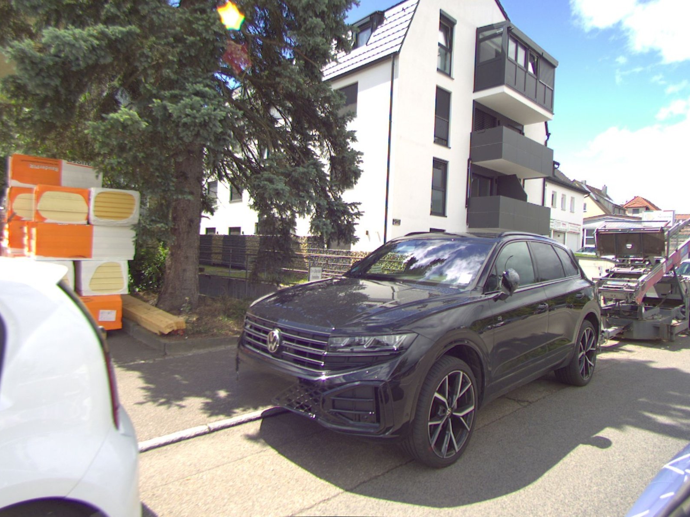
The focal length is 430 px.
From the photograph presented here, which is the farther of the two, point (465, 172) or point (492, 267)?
point (465, 172)

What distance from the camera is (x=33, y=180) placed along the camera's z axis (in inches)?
255

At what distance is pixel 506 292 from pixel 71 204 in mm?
5613

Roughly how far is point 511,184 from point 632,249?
12.8m

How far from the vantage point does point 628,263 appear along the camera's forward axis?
8872mm

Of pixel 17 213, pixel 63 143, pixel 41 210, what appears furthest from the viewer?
pixel 63 143

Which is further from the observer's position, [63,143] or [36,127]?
[63,143]

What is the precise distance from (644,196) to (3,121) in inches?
3658

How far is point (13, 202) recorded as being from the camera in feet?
20.7

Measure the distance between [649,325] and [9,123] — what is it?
35.7 ft

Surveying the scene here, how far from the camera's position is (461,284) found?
361 cm

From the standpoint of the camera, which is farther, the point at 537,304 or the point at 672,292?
the point at 672,292

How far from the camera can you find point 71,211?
19.0ft

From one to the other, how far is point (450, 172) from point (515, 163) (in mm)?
3642

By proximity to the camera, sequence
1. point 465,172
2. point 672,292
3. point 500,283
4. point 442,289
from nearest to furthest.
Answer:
point 442,289, point 500,283, point 672,292, point 465,172

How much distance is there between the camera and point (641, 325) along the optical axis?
301 inches

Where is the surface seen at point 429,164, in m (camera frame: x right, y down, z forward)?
(3.37, -3.58, 17.04)

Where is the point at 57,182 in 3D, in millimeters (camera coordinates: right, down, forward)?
(-4540, -1153, 6634)

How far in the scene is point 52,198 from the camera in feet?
18.5

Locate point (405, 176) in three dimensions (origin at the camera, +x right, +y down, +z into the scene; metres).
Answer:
(2.25, -2.94, 16.04)

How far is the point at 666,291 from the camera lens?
9730 mm

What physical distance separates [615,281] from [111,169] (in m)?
8.26

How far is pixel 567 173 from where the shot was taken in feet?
139
